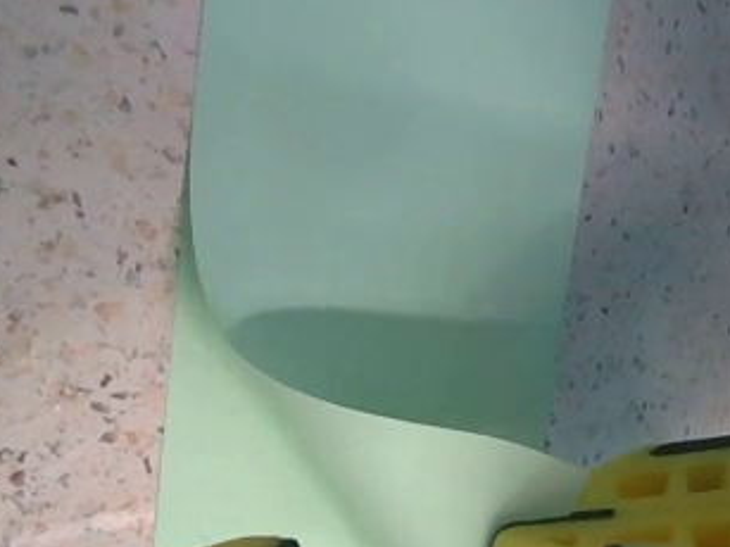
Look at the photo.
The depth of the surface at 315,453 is 6.8 inches.
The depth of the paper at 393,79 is 7.3 inches.
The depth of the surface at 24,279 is 5.9 inches.
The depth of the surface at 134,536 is 6.5 inches.
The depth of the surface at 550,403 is 8.8 inches.
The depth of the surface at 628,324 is 9.4 inches.
